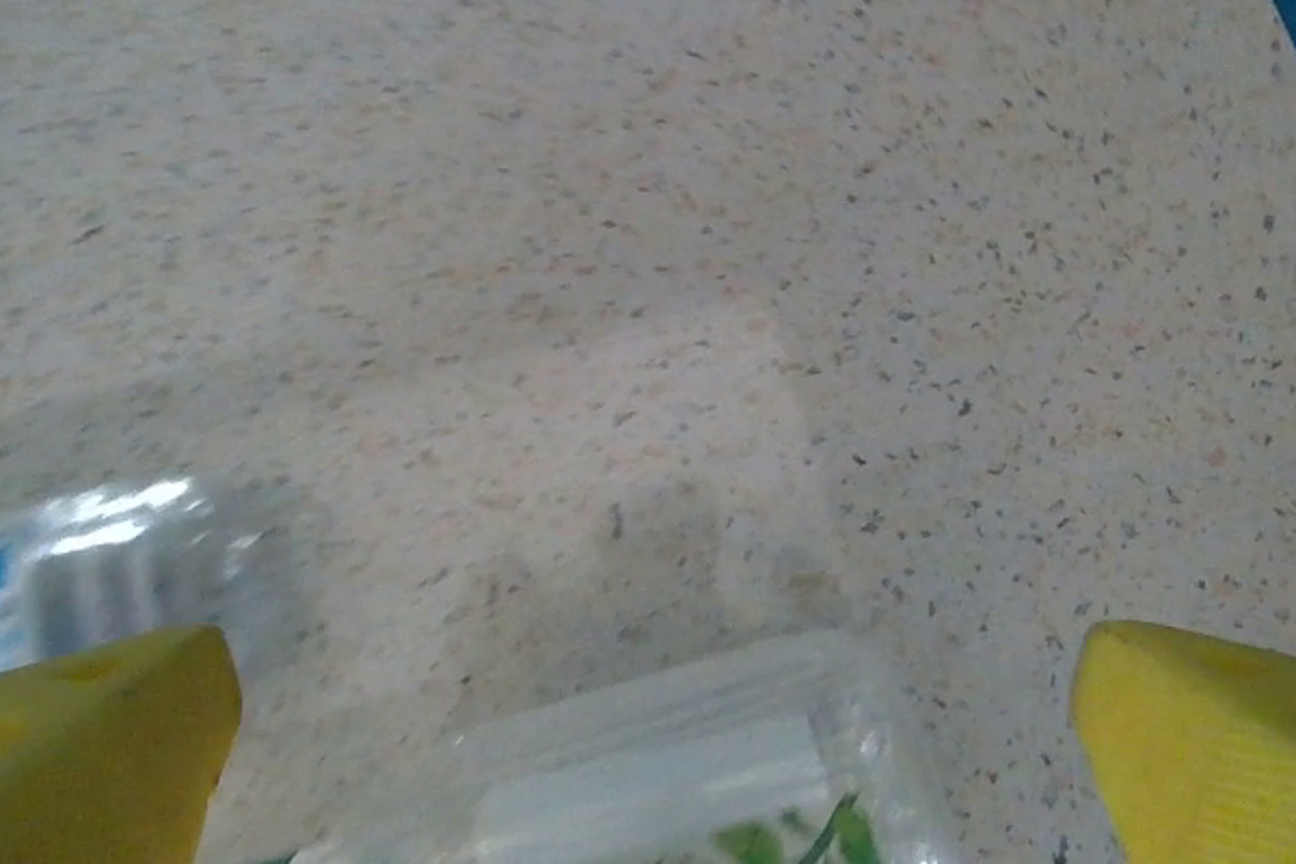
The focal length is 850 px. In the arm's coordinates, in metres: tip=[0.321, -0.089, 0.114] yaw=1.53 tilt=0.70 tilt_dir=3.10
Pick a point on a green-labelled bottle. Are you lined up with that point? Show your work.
Green-labelled bottle: pixel (681, 767)
Where the gripper would land if it went straight down: (652, 615)
Offset right in the image ≈ 0.005 m
Offset up in the image ≈ -0.023 m
Image right, in the arm's axes = (cos(yaw), sin(yaw)) = (cos(1.53), sin(1.53)) = (0.041, 0.999)
Image up, in the arm's axes = (-sin(yaw), cos(yaw)) = (-0.999, 0.041)
Move = offset right × image right + offset up × image up = 0.005 × (0.041, 0.999) + (-0.023) × (-0.999, 0.041) = (0.023, 0.004) m
Target = tip + move = (0.321, -0.089) + (0.023, 0.004) = (0.344, -0.085) m
Length of the move = √(0.023² + 0.004²) = 0.023 m
Lined up (within 0.02 m)? 0.023 ≥ 0.02, so no
